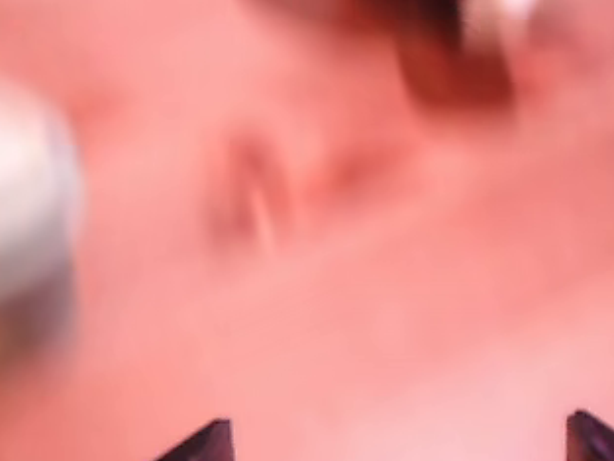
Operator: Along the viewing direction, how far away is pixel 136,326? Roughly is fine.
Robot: 164 millimetres
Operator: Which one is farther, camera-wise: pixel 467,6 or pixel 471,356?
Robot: pixel 467,6
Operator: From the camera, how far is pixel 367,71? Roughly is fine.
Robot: 220 millimetres
